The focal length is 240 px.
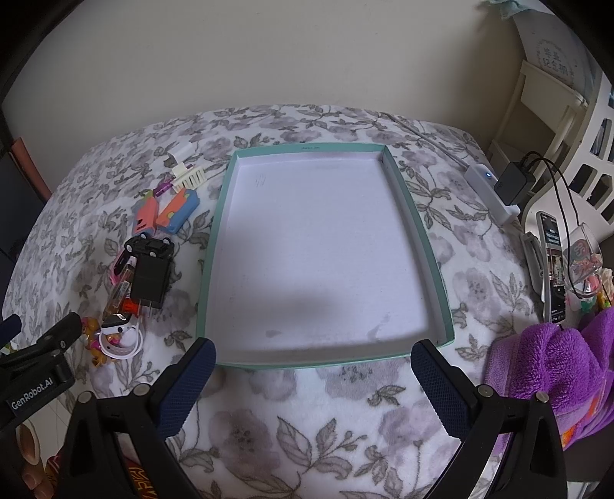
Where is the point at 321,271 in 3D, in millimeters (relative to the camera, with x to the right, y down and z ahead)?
(11, 1, 243)

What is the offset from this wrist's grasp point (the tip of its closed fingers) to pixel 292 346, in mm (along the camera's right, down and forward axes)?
(-19, 33, 79)

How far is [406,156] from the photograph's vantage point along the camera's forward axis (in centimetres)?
34.8

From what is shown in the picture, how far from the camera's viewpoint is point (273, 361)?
0.662ft

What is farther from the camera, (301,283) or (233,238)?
(233,238)

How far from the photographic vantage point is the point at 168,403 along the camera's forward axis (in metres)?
0.059

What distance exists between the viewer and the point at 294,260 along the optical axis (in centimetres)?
25.0

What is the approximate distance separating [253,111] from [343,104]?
20.8 centimetres

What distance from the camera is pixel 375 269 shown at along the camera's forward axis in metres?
0.244

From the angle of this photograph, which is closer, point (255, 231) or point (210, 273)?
point (210, 273)

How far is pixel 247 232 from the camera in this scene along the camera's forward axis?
269 mm

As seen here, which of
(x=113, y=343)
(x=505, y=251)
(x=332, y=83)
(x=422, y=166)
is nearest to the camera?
(x=113, y=343)

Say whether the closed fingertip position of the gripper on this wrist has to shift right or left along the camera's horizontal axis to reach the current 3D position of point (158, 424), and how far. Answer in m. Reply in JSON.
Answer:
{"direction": "left", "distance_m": 0.049}

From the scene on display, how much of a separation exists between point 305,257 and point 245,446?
200 mm

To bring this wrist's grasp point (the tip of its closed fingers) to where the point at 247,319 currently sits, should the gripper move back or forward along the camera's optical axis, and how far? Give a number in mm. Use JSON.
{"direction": "forward", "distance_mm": 91}

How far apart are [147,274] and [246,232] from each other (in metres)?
0.126

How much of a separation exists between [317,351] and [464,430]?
16.1 centimetres

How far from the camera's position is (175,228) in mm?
266

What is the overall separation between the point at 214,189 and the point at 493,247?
41.3cm

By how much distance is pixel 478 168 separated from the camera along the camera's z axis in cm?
30.3

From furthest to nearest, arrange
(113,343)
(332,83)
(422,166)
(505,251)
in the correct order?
(332,83) → (422,166) → (505,251) → (113,343)

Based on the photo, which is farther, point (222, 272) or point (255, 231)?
point (255, 231)

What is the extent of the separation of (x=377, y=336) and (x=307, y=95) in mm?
524

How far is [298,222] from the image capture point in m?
0.274

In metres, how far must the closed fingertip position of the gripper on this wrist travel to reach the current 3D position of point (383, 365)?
0.109

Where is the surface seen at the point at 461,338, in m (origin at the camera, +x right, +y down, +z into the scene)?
(0.159, 0.072, 0.207)

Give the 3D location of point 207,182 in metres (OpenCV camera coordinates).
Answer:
(-0.161, -0.134, 0.321)
